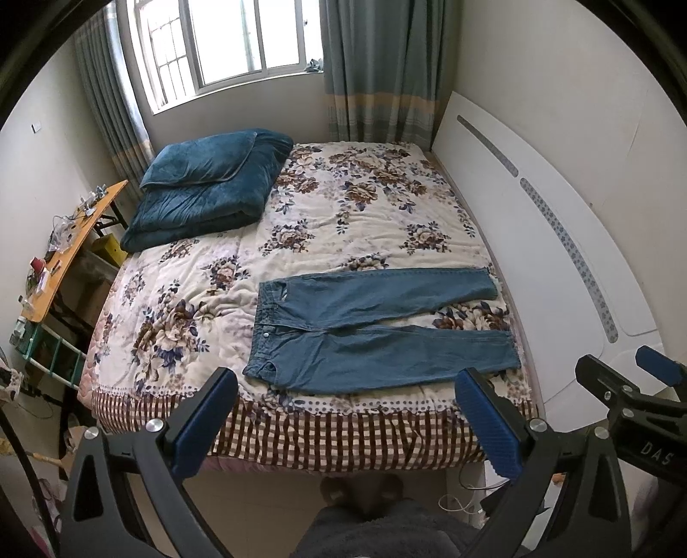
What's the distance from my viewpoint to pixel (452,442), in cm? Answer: about 61.2 cm
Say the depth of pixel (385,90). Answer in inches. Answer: about 54.9 in
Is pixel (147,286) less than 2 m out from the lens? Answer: yes
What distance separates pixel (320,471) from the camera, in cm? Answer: about 58.1 cm
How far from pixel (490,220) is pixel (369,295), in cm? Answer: about 70.4 cm
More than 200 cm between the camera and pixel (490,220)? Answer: no
